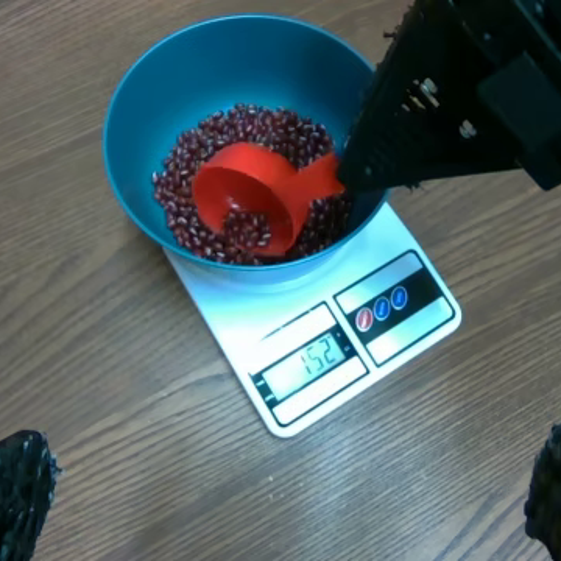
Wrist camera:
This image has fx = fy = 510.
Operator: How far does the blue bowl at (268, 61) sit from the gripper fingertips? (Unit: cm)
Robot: 30.0 cm
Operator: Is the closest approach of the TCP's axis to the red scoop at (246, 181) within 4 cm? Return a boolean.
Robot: true
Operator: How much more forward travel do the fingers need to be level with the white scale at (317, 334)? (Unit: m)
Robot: 0.213 m
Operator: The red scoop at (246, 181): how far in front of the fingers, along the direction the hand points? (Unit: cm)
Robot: 18.1 cm
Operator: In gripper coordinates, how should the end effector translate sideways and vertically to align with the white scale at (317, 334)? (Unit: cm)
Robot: right: 1.1 cm, down: 10.5 cm
